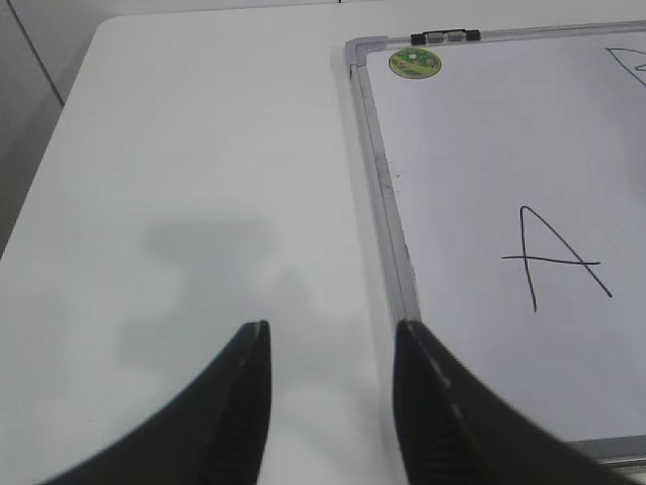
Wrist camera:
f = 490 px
Let me know the depth of the desk at (202, 202). (in millimeters) Number only.

376

If I'm looking through this camera, how far away is point (534, 224) (millimeters)? Number only.

358

What's the extra depth of point (223, 83) beyond point (572, 441) (millimeters)? Number only.

202

Along the viewing direction, how far away is point (322, 437) (millimeters)? Number only.

273

How far off is point (610, 458) from whoever took this picture (millimeters)? Number only.

261

Point (625, 136) further away than point (113, 340)? Return a boolean.

true

Give me the direct distance from the desk at (202, 202) to point (625, 136). (in millimeters) Number only.

349

